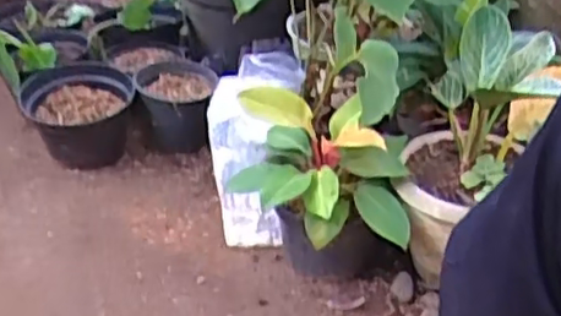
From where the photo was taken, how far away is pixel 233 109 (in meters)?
1.18

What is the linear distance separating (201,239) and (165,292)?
0.11m

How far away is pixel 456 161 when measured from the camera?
1053 mm

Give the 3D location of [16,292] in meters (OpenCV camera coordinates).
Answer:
(-0.353, 0.180, 1.055)

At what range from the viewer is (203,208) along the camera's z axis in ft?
3.96

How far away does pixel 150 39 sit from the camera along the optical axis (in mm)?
1469

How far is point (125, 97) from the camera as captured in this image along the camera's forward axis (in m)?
1.31

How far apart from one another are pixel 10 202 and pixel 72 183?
0.10 m

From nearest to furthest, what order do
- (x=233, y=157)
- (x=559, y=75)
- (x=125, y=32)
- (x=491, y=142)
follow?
(x=559, y=75) → (x=491, y=142) → (x=233, y=157) → (x=125, y=32)

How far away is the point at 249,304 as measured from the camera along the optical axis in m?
1.04

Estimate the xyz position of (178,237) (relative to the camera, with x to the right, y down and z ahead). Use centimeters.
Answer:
(-15.1, 11.7, 115.3)

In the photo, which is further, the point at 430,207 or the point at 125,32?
the point at 125,32

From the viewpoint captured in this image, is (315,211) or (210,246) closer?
(315,211)

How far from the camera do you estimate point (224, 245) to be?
1.13m

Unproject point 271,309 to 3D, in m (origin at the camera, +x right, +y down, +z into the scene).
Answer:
(-0.012, 0.202, 1.034)

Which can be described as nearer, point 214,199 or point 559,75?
point 559,75

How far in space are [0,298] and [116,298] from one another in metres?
0.15

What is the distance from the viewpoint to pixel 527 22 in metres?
1.19

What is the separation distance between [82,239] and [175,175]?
19.8 centimetres

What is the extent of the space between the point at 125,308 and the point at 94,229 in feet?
0.53

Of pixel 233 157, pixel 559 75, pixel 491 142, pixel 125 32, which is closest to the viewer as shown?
pixel 559 75

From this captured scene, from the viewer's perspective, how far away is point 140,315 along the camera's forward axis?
1.03 meters

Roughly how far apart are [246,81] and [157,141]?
8.22 inches
